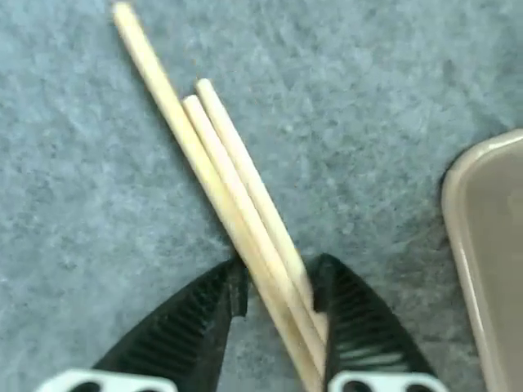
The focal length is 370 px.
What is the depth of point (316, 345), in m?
0.122
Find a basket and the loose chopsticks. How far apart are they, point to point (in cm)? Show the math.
Basket: at (489, 245), depth ~ 11.6 cm
Loose chopsticks: at (229, 179), depth ~ 10.9 cm
Gap in the image plane ~ 8.4 cm
Depth gap = 11.6 - 10.9 = 0.7 cm
Straight-line distance = sqrt(gap in the image plane**2 + depth gap**2) = sqrt(8.4**2 + 0.7**2) = 8.4 cm
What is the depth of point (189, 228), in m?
0.115
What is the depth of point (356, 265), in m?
0.124
